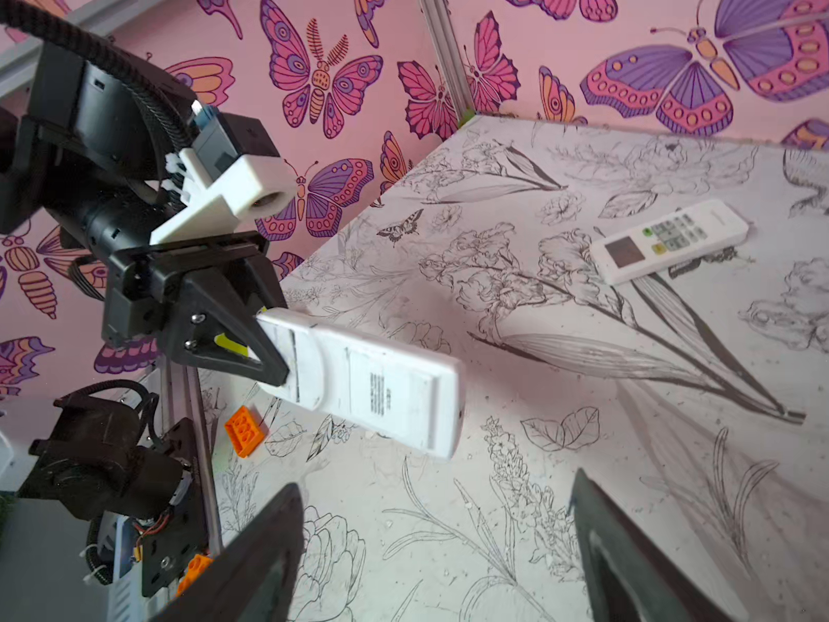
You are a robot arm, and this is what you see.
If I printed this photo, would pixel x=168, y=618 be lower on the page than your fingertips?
yes
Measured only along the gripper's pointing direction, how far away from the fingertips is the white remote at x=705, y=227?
272 mm
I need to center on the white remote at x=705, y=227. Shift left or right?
right
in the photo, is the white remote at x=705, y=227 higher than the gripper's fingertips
yes
